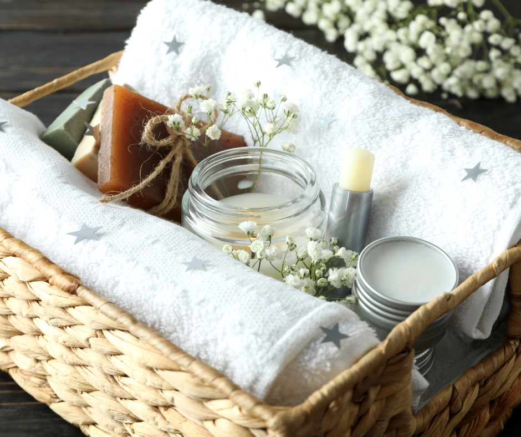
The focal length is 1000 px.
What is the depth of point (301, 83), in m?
0.520
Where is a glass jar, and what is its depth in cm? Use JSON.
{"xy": [252, 197], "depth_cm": 50.8}
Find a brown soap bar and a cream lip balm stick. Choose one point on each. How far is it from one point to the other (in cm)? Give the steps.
Brown soap bar: at (136, 155), depth ≈ 49.8 cm
Cream lip balm stick: at (352, 201), depth ≈ 46.3 cm
Gap in the image plane ≈ 10.7 cm
Depth gap = 49.8 - 46.3 = 3.5 cm
Straight-line distance = sqrt(gap in the image plane^2 + depth gap^2) = sqrt(10.7^2 + 3.5^2) = 11.3 cm
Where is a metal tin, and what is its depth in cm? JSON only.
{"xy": [397, 307], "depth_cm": 41.8}
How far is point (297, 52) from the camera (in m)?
0.529
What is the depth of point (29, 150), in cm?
49.2
